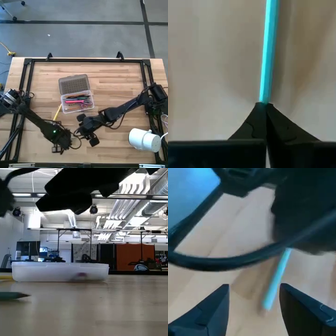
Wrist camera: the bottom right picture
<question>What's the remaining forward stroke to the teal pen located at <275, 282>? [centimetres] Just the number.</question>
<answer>9.6</answer>
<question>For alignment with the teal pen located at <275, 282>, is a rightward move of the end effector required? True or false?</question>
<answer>true</answer>
